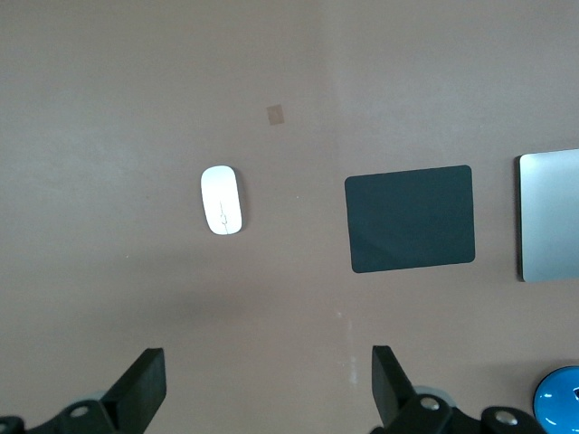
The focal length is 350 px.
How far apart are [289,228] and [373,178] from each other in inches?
6.29

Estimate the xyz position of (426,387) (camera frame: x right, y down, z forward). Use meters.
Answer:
(0.239, 0.297, 0.619)

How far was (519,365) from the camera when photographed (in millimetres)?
611

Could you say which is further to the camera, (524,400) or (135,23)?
(524,400)

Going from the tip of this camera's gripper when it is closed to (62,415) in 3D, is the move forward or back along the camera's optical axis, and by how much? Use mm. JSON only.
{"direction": "back", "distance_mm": 62}

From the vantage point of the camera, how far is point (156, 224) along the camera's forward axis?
59.3 cm

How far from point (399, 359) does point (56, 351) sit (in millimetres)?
614

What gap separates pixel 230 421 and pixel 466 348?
443mm

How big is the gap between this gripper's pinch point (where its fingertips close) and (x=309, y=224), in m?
0.428

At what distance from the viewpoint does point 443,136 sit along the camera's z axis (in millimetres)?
564

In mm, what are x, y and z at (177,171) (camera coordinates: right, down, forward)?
(-190, -82, 581)

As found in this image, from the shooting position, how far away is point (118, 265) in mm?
604

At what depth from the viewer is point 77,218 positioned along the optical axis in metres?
0.595

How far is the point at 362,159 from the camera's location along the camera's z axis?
571mm

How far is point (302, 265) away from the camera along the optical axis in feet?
1.956

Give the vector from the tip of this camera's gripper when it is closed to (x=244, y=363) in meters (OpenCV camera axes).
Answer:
(-0.074, 0.191, 0.457)

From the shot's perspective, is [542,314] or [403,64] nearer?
[403,64]

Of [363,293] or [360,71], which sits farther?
[363,293]

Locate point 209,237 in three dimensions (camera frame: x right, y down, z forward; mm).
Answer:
(-140, 28, 594)

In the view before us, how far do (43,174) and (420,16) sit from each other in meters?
0.664

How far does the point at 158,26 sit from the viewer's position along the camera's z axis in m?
0.552

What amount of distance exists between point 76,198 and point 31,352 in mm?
297

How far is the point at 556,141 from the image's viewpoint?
56.1 cm

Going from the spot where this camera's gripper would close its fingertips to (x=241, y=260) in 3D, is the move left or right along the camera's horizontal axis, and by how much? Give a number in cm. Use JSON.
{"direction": "left", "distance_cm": 7.7}

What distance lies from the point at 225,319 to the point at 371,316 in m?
0.253
